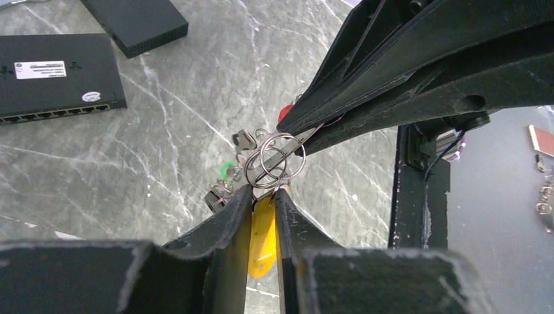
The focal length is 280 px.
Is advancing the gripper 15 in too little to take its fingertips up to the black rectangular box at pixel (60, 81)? no
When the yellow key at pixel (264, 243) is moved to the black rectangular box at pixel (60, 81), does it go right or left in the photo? left
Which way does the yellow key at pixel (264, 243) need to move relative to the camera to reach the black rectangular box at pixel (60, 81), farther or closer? farther
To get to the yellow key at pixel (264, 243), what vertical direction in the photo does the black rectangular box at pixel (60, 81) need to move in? down
